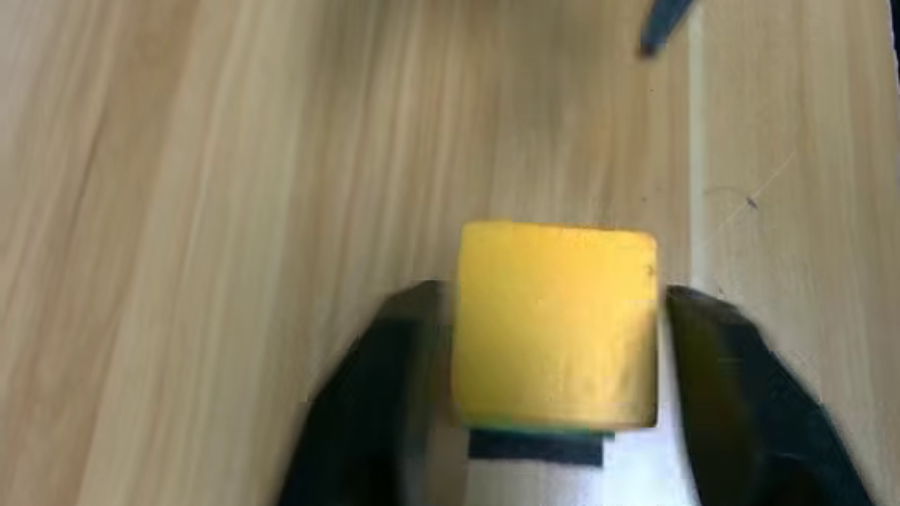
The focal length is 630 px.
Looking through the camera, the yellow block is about 11.7 cm away.
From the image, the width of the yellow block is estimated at 3.7 cm.
